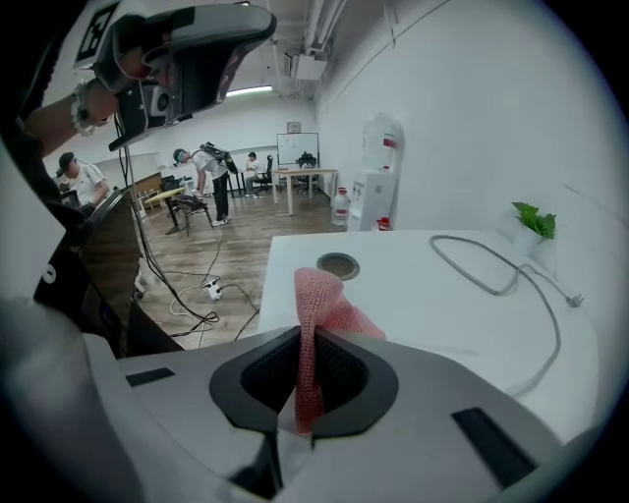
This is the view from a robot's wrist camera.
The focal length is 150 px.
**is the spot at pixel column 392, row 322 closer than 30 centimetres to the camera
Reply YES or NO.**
YES

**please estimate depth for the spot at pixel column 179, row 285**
122.6 centimetres

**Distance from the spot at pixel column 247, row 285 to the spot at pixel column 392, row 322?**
133.9 centimetres

